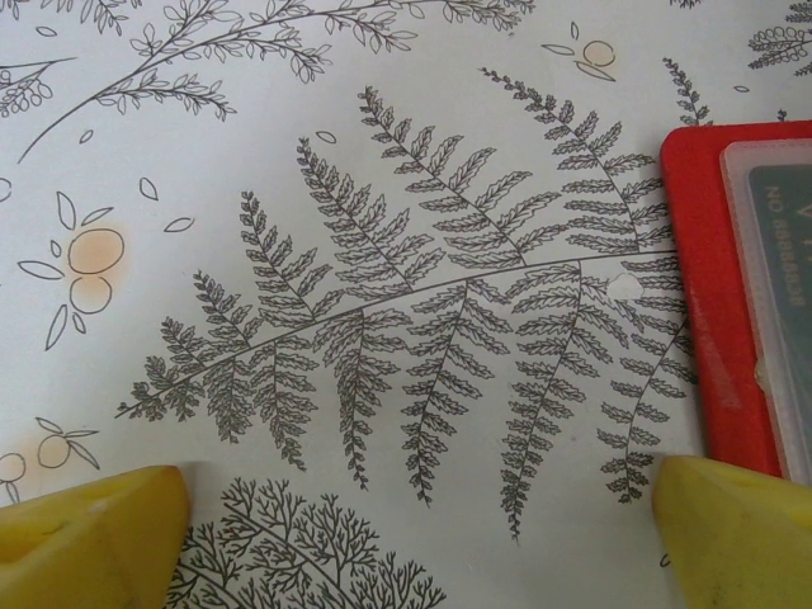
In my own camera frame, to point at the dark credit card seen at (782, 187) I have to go up.
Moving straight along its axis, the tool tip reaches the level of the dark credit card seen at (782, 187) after 32 mm.
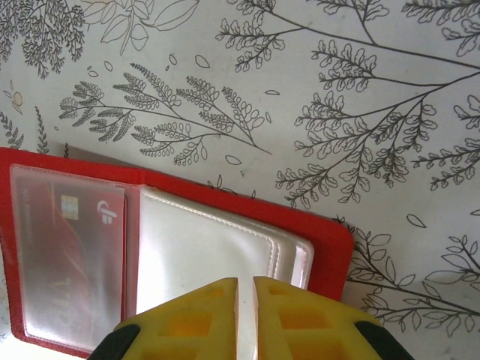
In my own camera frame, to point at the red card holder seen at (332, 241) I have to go up.
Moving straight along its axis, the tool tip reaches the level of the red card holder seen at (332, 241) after 7 mm.
